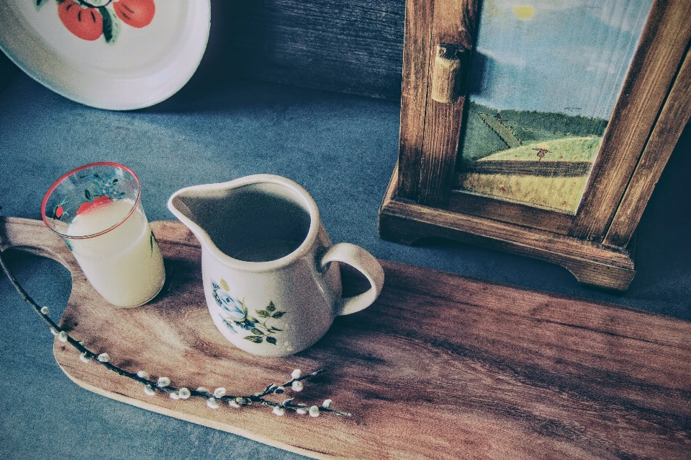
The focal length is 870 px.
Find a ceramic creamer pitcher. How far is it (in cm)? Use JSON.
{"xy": [269, 263], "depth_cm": 49.8}
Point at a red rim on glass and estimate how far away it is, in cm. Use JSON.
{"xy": [62, 213], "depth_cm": 58.6}
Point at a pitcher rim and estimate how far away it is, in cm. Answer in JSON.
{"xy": [244, 182], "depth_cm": 53.5}
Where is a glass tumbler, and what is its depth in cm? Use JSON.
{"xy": [107, 231], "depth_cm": 54.7}
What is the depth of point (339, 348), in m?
0.570
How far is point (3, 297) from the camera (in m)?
0.738
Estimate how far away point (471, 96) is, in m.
0.609
